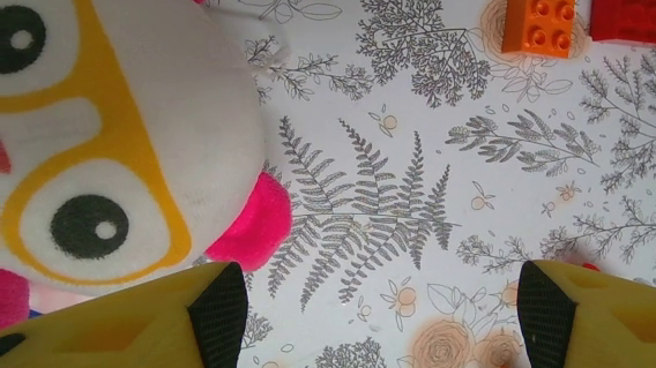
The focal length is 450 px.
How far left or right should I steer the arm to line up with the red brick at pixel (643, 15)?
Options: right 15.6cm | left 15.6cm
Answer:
right 15.6cm
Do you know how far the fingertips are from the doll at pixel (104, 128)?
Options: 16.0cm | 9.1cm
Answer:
9.1cm
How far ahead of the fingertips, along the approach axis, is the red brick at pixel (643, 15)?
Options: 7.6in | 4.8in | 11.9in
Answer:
7.6in
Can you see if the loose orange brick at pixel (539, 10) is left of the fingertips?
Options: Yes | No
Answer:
No
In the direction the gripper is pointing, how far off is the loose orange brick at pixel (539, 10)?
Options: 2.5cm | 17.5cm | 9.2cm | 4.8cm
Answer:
17.5cm
